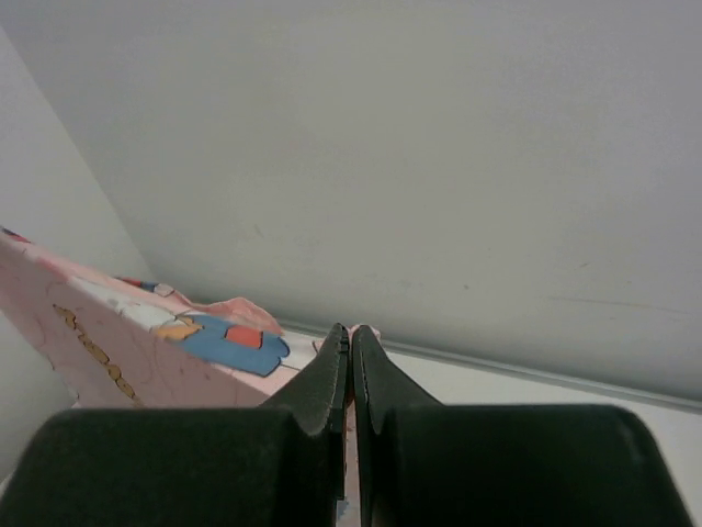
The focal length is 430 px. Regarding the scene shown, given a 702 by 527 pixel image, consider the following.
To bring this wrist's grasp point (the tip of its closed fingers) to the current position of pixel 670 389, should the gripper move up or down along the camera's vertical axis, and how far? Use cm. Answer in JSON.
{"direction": "down", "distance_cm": 17.7}

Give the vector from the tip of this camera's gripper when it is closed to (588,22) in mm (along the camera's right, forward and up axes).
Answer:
(229, 268, 262)

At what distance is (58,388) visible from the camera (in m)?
0.852

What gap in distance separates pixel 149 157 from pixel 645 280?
0.827 metres

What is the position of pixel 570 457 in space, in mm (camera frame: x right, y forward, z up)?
(16, 32, -14)

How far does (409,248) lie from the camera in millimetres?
702

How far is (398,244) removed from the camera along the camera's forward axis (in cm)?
70.3

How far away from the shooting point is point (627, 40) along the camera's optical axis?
41.5cm

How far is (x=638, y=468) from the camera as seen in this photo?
0.102ft

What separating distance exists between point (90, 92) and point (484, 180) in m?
0.667

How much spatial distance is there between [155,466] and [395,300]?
0.774 meters

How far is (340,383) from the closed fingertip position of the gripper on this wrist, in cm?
5.6

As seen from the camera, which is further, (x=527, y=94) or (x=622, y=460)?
(x=527, y=94)

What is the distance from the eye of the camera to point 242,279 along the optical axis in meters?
0.942

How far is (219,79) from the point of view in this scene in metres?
0.614

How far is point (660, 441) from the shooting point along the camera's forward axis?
621mm

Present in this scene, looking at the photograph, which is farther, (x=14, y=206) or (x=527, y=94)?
(x=14, y=206)

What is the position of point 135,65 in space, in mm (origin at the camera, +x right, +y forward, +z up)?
(-337, 652, 307)

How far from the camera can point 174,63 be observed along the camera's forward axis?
624mm

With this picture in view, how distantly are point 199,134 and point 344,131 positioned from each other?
0.865 feet

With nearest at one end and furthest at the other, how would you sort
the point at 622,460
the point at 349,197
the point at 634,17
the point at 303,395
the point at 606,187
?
the point at 622,460
the point at 303,395
the point at 634,17
the point at 606,187
the point at 349,197

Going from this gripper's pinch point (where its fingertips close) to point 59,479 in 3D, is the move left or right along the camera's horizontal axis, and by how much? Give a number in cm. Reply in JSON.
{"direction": "left", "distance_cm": 1.9}

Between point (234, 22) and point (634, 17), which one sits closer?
point (634, 17)

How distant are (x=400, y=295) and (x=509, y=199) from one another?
282 millimetres

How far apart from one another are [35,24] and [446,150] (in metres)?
0.670

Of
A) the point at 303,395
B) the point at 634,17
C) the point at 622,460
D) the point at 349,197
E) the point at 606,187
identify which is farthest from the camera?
the point at 349,197

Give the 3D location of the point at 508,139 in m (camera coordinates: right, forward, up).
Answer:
(0.185, 0.523, 0.154)
